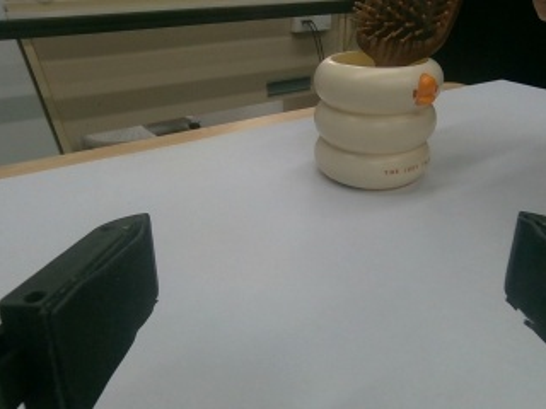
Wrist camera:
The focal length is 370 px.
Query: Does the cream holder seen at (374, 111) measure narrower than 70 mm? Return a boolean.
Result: False
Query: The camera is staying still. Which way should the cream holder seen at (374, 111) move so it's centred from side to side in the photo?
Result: Left
